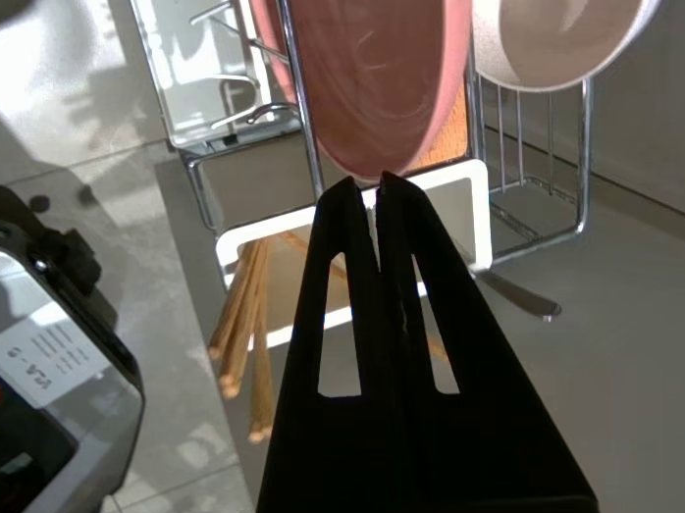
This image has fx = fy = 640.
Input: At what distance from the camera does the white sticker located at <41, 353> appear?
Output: 67.7 cm
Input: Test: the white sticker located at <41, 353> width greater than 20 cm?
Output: no
